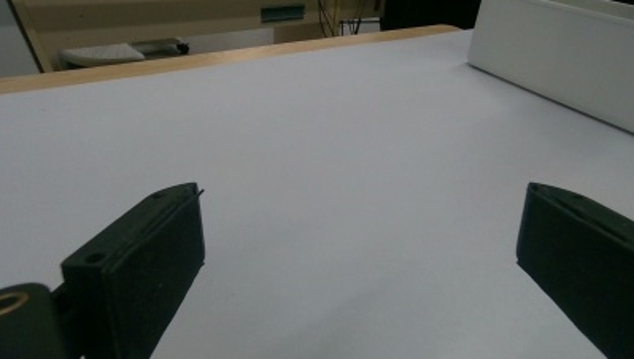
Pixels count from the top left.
Q1. How far back from the lens is the bin seen at (558, 57) in cm?
A1. Somewhere near 35.9 centimeters.

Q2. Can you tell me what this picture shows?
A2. Two dark gripper jaws are held apart over a mostly bare white tabletop with a wooden edge, with part of a white box-like container at the upper right.

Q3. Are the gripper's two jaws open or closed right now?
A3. Open

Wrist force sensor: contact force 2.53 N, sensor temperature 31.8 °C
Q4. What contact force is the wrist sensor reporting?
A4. 2.53 N

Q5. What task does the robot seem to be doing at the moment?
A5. No clear task; nothing is being held

Q6. Is the spot at pixel (151, 118) located more distant from the camera compared to the spot at pixel (0, 200)? (Y/N)
A6. Y

Q7. Work out how far the spot at pixel (102, 154) is from the bin seen at (558, 57). Give it in cm.
A7. Straight line: 44.3 centimeters.

